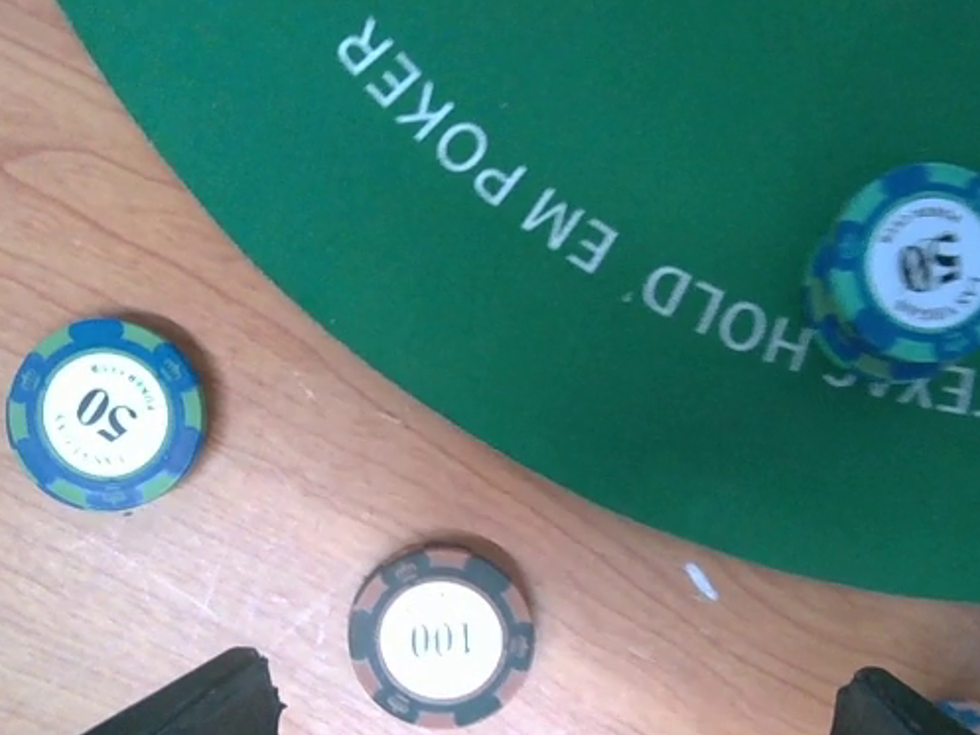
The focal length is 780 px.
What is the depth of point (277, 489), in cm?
16.9
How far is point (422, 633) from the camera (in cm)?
16.6
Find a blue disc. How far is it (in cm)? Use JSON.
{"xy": [105, 402], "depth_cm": 16.0}
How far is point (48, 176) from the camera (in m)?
0.162
